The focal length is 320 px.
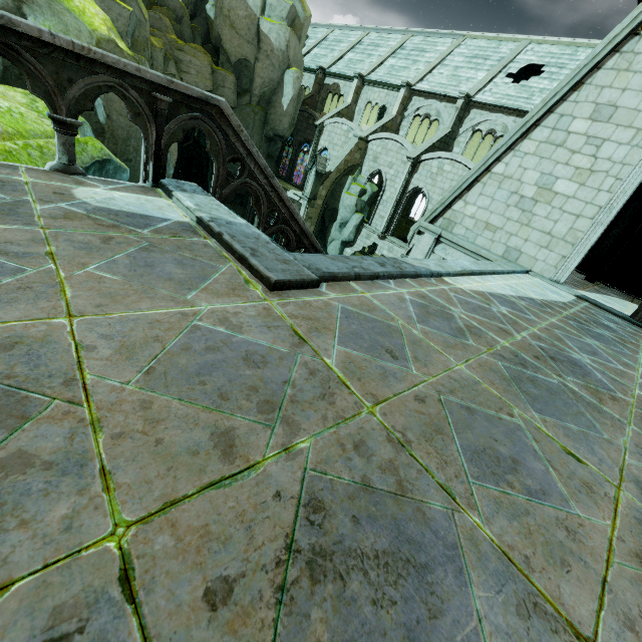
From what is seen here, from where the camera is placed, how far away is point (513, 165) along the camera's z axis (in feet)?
29.7

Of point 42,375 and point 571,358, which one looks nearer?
point 42,375

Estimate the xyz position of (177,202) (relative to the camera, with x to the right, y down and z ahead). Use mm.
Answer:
(-1744, -1440, 3889)

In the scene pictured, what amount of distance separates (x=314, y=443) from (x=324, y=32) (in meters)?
52.4

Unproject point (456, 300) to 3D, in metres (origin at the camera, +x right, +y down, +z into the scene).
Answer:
(1.84, -0.28, 4.36)

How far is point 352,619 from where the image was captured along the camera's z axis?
1.00 meters

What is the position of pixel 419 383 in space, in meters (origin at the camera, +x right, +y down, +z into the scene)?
(0.70, 0.45, 2.28)

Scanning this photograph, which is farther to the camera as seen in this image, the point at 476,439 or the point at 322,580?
the point at 476,439

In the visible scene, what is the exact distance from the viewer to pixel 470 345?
3182mm

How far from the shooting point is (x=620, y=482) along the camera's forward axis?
6.81 feet

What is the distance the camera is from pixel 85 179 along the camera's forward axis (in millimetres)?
3607

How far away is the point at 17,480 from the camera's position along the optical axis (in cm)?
102

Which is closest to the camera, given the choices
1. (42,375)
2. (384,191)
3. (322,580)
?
(322,580)

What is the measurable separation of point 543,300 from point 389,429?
6.13 meters

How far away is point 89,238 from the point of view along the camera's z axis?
250 centimetres

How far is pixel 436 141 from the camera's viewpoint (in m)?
25.3

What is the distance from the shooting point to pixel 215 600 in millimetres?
934

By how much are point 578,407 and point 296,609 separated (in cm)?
294

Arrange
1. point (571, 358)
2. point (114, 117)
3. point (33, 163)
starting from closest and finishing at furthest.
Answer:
point (571, 358) → point (33, 163) → point (114, 117)

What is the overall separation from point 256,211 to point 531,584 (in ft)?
17.8

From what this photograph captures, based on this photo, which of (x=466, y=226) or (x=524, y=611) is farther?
(x=466, y=226)

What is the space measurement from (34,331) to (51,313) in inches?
6.6

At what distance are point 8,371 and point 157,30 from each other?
111 feet
